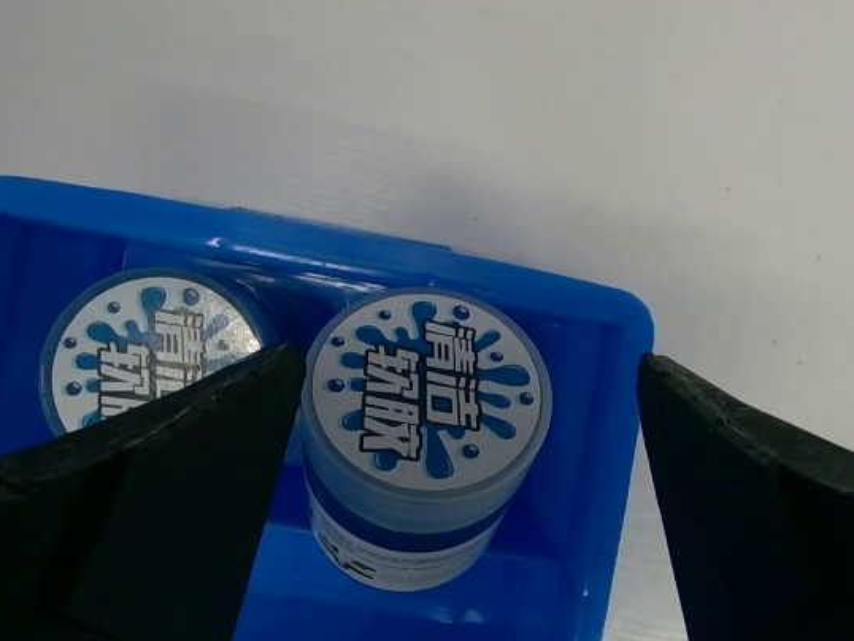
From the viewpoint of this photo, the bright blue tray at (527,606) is 9.4 inches away.
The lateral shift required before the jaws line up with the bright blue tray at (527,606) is 0.8 inches right.
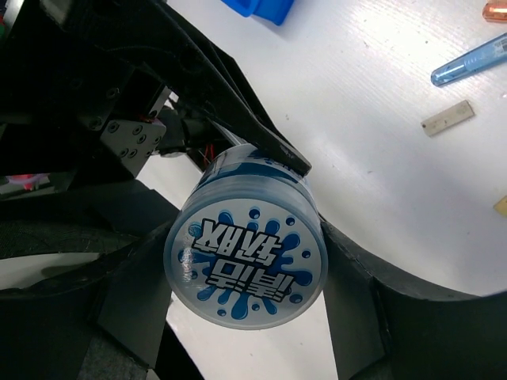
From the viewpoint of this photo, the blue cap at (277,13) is 18.6 inches away.
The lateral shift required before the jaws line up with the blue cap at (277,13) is 1.1 inches right.
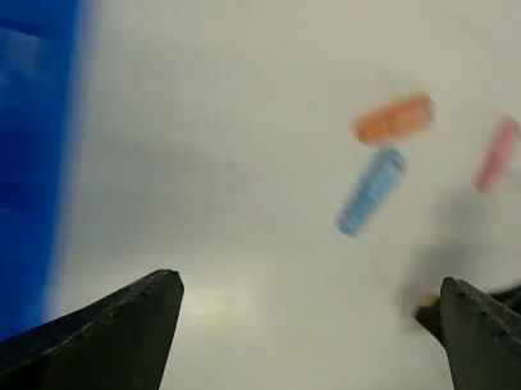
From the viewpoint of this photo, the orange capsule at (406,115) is 17.1 inches away.
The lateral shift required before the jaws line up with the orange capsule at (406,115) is 2.8 inches right.
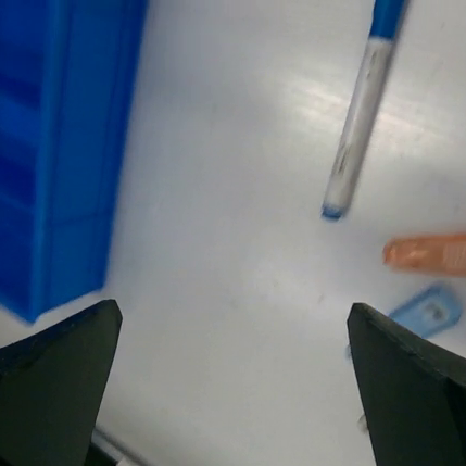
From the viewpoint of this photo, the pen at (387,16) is 9.5 inches away.
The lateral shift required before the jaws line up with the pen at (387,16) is 3.3 inches right.
